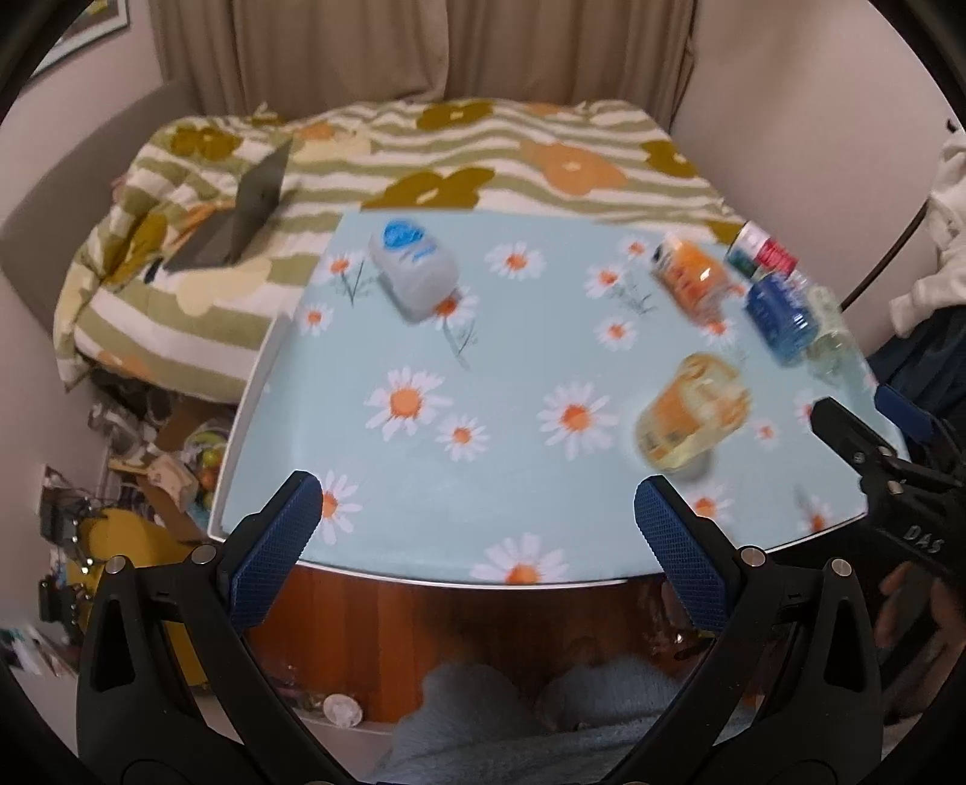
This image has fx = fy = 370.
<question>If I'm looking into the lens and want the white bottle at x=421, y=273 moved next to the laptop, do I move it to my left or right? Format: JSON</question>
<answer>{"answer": "right"}</answer>
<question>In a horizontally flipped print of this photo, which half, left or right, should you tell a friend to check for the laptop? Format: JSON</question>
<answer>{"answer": "right"}</answer>
